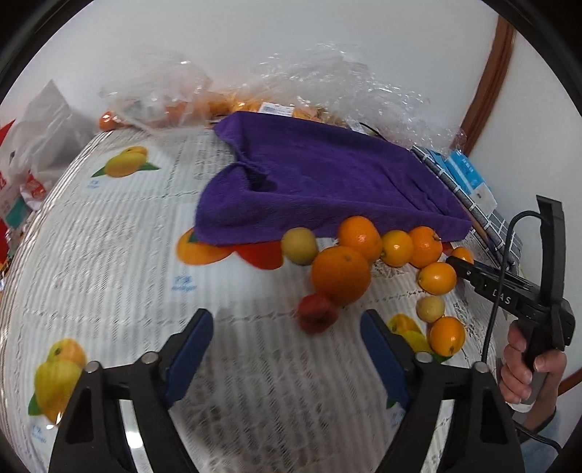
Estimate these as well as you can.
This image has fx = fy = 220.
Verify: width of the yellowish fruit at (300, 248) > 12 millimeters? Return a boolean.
true

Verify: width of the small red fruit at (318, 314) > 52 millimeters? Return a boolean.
false

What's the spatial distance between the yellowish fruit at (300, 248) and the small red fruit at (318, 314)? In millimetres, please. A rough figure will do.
That's roughly 50 millimeters.

